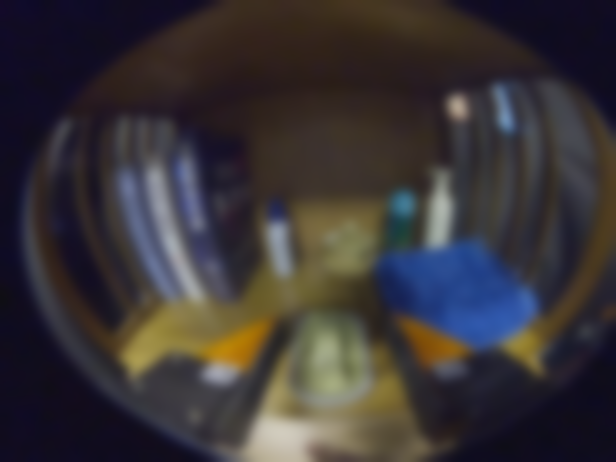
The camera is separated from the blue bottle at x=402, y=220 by 282 mm.
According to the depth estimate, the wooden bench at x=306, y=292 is 289 mm from the camera.
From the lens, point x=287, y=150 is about 342 mm away.
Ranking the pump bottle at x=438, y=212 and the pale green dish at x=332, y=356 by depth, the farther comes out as the pump bottle.
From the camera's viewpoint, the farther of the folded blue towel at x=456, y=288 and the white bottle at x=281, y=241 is the white bottle.
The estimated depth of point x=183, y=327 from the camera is 220 mm.
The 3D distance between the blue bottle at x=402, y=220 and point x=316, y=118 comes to 244 mm.
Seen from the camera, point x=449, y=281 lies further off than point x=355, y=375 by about 65 mm.
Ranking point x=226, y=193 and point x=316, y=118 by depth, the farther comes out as point x=316, y=118.
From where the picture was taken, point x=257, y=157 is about 347 mm away.
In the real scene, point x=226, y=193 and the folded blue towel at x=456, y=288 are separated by 315 mm, point to point.
